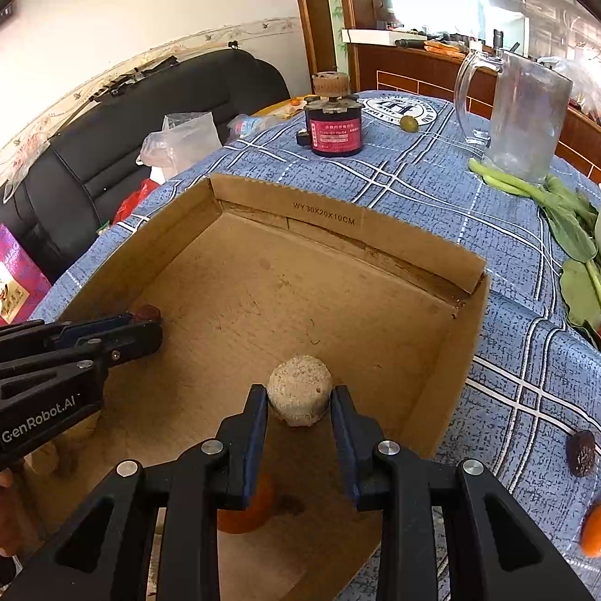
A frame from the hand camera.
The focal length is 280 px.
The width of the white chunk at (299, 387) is 0.03 m.
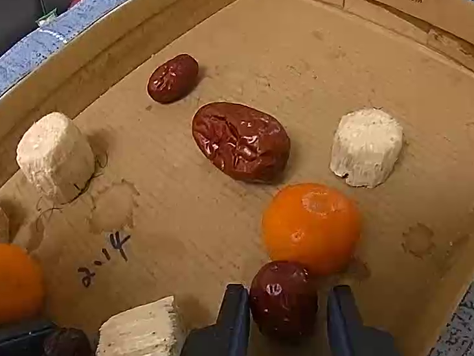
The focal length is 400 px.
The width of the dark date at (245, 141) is 0.03 m.
